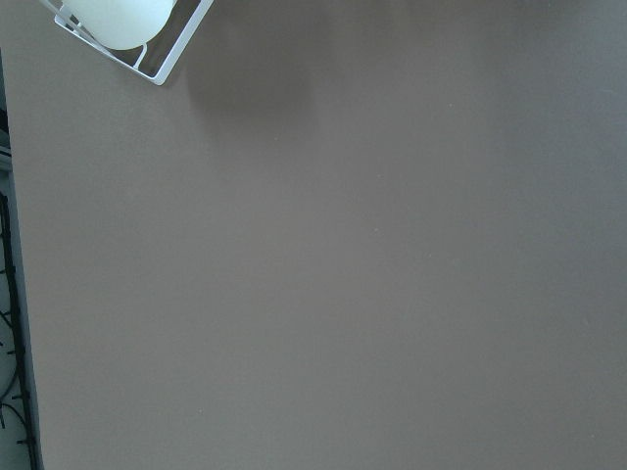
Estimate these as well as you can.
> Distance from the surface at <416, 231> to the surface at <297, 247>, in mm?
103 millimetres.
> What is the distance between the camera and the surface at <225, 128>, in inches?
16.4 inches.
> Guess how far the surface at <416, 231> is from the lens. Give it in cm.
38.3 centimetres.
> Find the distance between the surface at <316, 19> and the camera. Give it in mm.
413 millimetres.
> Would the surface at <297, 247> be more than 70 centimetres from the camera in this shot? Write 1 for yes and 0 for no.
0
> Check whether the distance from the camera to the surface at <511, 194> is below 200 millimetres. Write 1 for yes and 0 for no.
0
